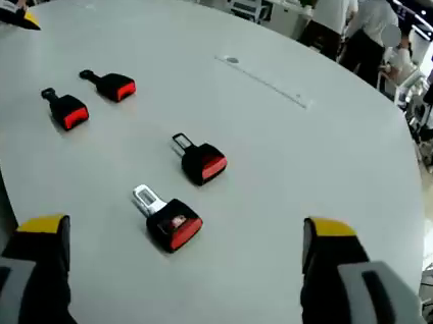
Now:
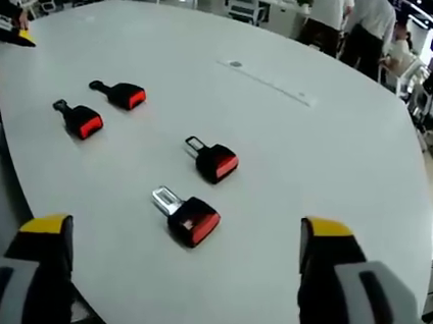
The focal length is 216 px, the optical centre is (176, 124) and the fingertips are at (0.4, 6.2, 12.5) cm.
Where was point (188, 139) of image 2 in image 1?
[175, 135]
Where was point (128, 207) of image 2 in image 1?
[108, 205]
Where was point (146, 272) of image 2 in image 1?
[122, 276]
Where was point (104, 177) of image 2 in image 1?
[86, 172]
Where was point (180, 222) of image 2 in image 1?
[159, 225]
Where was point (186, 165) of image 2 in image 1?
[171, 164]
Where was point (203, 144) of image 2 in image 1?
[191, 142]
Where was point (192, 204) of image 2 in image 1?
[173, 206]
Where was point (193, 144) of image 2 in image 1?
[180, 141]
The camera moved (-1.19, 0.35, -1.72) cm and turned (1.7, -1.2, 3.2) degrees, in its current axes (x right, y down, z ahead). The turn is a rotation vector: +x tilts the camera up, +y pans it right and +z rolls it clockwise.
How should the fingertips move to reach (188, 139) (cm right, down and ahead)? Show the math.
Same point in image 1: (175, 135)
Lens distortion: small
Without the rotation = (175, 135) rotated by (-1.7, 1.2, -3.2) degrees = (180, 141)
Disparity in x = 180 − 188 = -8 px, too small to triangulate
Depth ≈ 34.0 cm
Right of the camera = (x − centre x) × depth / focal length = (188 − 176) × 34.0 / 216 = 1.9 cm
Down from the camera = (y − centre y) × depth / focal length = (139 − 124) × 34.0 / 216 = 2.4 cm
From the fingertips = (right, down, depth) − fingertips = (1.9, 2.4, 34.0) − (0.4, 6.2, 12.5) = (1.5, -3.8, 21.5) cm
If I closed now, would that point be between the fingertips? no
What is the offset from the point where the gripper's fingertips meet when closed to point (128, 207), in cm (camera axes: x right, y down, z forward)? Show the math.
Same point in image 1: (108, 205)
Lens distortion: too large to triangulate
Depth ≈ 25.9 cm
Right of the camera ≈ -6.3 cm
Down from the camera ≈ 10.7 cm
From the fingertips = (right, down, depth) − fingertips = (-6.3, 10.7, 25.9) − (0.4, 6.2, 12.5) = (-6.7, 4.5, 13.4) cm
If I closed now, would that point be between the fingertips? no
